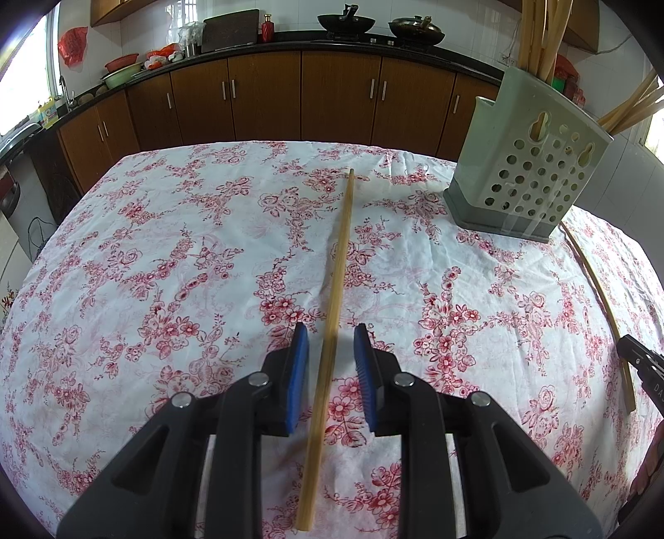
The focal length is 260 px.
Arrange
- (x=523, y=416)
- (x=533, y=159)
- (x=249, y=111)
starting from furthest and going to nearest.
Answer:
(x=249, y=111) > (x=533, y=159) > (x=523, y=416)

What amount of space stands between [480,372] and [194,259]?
19.5cm

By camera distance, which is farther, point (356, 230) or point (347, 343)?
point (356, 230)

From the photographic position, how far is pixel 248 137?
1.231 m

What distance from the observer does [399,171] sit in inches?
9.75

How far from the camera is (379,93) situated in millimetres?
1011

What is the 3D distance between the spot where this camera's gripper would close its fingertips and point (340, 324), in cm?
1.0

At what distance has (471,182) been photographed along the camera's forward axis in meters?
0.177

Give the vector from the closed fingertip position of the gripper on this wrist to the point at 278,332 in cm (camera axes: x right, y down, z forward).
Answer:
(-2.7, -0.2, 0.0)

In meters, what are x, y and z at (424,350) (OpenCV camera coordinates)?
(0.051, 0.044, 0.128)

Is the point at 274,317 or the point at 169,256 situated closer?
the point at 274,317

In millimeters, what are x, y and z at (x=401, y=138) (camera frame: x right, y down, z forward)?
(379, -705, 1191)

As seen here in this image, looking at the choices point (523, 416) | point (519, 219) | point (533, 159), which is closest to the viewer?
point (523, 416)

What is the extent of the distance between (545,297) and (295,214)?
8.61 inches

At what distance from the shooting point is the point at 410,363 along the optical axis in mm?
123

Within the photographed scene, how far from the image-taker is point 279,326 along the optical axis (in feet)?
0.435

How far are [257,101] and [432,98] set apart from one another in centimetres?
88.9

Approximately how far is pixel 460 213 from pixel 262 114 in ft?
4.251

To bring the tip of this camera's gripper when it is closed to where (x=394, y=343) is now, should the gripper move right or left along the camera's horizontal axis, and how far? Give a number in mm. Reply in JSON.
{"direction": "right", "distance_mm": 34}

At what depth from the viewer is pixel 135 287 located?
0.457ft

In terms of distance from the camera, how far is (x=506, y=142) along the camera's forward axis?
131 millimetres

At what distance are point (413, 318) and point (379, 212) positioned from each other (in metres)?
0.096

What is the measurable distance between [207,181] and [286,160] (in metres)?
0.085

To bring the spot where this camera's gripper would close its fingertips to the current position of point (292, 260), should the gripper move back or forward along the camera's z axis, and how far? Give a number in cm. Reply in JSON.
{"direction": "forward", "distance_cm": 3.2}

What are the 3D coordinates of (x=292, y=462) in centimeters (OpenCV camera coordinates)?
(-1.7, 8.6, 8.9)

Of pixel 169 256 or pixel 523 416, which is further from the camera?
pixel 169 256

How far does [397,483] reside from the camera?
83mm
